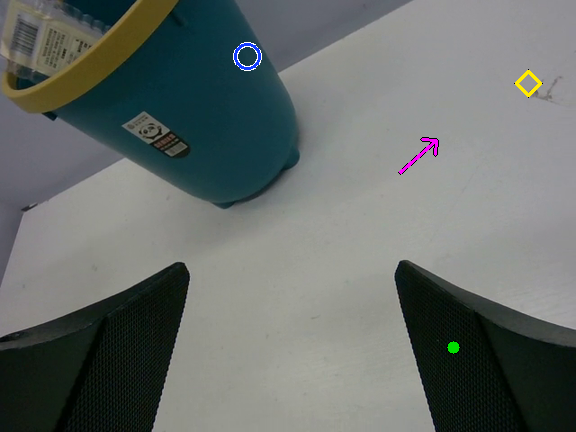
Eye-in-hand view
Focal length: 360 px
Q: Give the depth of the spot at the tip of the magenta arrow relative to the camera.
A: 0.409 meters.
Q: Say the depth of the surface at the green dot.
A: 0.098 meters.
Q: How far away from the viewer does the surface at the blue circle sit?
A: 0.357 meters.
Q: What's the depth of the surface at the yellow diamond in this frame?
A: 0.387 meters.
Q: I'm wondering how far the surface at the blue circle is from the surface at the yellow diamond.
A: 0.308 meters.
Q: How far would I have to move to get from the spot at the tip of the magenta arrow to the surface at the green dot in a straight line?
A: 0.358 meters.
